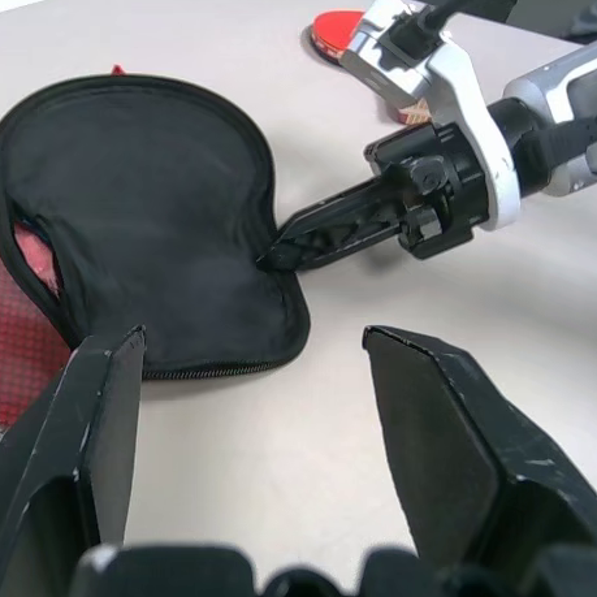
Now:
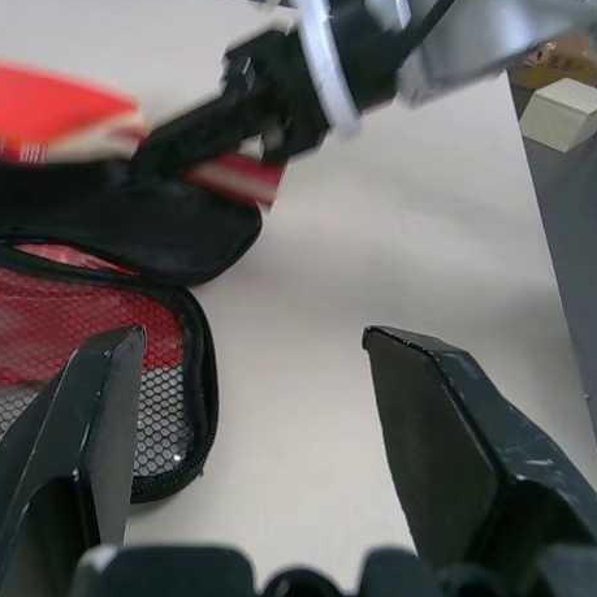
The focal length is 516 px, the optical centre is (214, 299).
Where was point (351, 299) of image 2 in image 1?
[462, 277]
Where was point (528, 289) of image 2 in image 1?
out of view
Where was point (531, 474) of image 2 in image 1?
on the gripper
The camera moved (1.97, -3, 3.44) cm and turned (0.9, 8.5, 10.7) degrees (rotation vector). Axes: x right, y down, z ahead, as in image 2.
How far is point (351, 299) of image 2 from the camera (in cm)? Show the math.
Same point in image 1: (462, 277)
Lens distortion: small
With the camera's turn undone = (462, 277) rotated by (-0.9, -8.5, -10.7) degrees = (367, 250)
Parallax in y = 250 - 299 = -49 px
Pixels from centre = 250 - 299 = -49 px
Depth = (focal length · move down - pixels from centre · move ahead) / parallax = (516 · (-3) - (-49) · 3.44) / (-49) = (-1548 - (-168.56)) / (-49) = -1379.44 / (-49) = 28.2 cm
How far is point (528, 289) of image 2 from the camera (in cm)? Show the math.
Same point in image 1: out of view, so can't triangulate
Depth ≈ 30.2 cm
